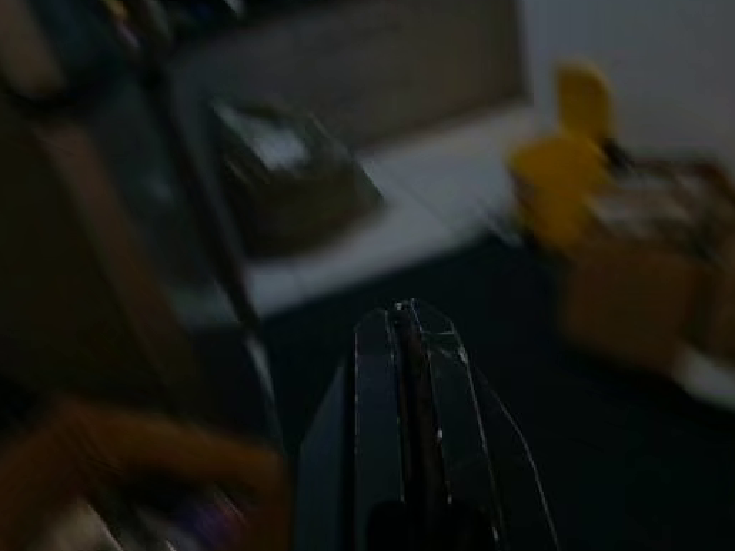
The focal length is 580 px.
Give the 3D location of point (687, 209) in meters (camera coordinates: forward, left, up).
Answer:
(1.039, -0.566, 0.118)

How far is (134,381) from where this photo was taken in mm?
845

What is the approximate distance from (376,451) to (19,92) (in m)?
0.701

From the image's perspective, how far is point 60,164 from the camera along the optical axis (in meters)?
0.670

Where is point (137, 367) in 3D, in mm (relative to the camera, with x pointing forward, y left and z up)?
(836, 328, -131)

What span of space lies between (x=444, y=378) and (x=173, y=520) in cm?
57.5

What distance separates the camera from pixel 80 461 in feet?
2.261

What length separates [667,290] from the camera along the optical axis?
1.043 m

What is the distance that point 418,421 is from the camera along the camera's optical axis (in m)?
0.076

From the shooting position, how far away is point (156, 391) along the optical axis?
0.855 m

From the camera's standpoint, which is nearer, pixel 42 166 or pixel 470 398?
pixel 470 398

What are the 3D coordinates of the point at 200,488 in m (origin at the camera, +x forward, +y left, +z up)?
(0.619, 0.175, -0.223)

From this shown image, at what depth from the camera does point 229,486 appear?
59.0 centimetres

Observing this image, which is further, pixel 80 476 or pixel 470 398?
pixel 80 476

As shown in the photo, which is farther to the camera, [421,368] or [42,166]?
[42,166]

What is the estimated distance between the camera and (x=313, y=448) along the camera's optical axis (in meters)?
0.077

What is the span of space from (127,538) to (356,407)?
23.09 inches

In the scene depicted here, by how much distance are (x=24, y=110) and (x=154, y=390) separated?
0.419 meters

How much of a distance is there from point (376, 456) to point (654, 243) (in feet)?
3.666

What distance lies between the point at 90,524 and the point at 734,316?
97.3 cm

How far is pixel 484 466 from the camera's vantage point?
0.071m
